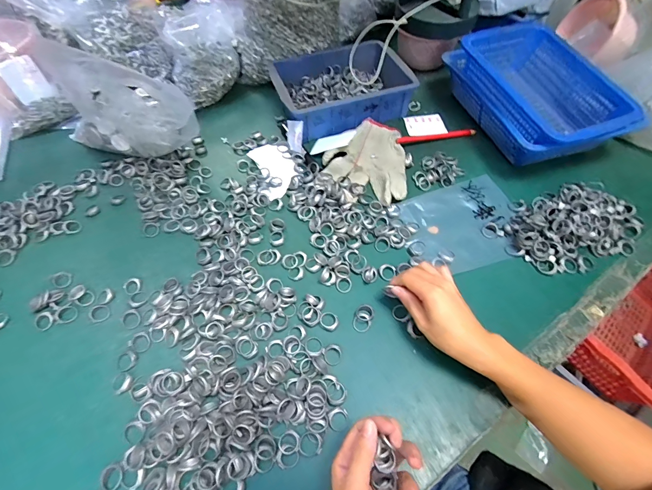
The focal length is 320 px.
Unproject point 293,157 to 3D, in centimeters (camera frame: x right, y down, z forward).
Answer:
(-5.8, -15.6, 57.8)

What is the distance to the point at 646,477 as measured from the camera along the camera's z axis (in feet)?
0.951

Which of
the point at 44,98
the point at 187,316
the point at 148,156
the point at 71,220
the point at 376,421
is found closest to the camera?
the point at 376,421

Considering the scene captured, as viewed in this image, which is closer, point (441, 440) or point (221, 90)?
point (441, 440)

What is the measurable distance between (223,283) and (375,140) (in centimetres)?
36.5

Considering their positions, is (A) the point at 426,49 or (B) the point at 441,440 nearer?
(B) the point at 441,440

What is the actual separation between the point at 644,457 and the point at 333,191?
447 mm

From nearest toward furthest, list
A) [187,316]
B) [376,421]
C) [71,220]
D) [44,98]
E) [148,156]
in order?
1. [376,421]
2. [187,316]
3. [71,220]
4. [148,156]
5. [44,98]

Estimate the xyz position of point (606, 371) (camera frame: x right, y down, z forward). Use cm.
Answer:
(64.9, 29.2, 74.8)

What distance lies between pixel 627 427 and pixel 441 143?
0.465m

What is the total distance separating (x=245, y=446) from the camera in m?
0.329

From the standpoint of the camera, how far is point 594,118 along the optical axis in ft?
1.885

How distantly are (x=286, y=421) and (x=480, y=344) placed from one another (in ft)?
0.717

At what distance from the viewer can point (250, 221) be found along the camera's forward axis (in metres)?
0.492

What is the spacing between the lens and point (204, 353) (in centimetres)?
38.4

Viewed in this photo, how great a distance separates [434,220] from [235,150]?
1.226 ft

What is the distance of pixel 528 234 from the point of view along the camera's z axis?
1.487 ft

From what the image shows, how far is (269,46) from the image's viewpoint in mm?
654

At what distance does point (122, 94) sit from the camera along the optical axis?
54.4cm

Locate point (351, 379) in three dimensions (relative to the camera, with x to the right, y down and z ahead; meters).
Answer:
(0.029, 0.155, 0.374)

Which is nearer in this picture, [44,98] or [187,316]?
[187,316]

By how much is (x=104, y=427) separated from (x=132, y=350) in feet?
0.268

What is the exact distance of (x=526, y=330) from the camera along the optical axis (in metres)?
0.425
